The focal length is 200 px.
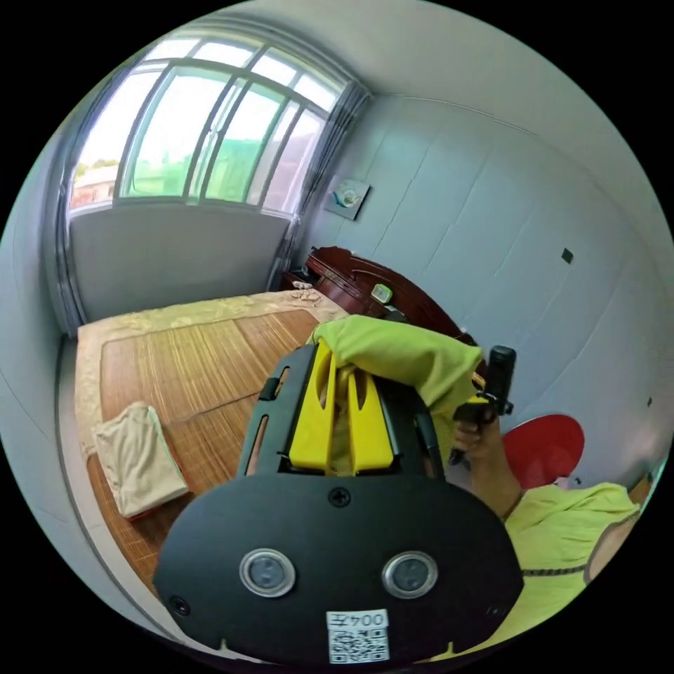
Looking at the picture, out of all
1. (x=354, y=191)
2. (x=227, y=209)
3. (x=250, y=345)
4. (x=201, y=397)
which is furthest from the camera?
(x=354, y=191)

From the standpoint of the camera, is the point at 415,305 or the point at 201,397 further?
the point at 415,305

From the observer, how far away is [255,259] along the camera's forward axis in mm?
2157

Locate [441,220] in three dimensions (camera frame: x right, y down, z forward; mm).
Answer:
(920, -1098, 1469)

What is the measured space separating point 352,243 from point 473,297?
139.5cm

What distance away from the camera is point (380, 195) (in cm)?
171.6

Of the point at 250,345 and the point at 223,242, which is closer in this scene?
the point at 250,345

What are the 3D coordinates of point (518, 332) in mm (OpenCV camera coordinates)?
(1563, -79, 1313)

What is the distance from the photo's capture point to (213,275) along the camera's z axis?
1.87 m

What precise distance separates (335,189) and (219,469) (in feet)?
8.96

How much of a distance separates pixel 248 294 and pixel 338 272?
4.040 feet

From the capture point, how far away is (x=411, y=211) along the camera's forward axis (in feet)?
5.26

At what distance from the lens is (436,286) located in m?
1.68

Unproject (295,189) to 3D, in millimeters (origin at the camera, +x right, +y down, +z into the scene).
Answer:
(-549, -1844, 1960)

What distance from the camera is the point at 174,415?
0.63 metres

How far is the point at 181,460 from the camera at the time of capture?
52.0cm

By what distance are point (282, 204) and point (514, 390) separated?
3.26 metres

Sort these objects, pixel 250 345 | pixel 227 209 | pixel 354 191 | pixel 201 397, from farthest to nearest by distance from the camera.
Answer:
pixel 354 191 > pixel 227 209 > pixel 250 345 > pixel 201 397

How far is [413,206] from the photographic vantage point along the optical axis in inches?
61.65

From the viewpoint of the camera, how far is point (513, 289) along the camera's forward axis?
1261mm

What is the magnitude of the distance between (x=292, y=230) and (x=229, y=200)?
87.8 centimetres

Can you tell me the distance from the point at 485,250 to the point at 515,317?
0.63 m

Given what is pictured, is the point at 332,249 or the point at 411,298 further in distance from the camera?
the point at 332,249
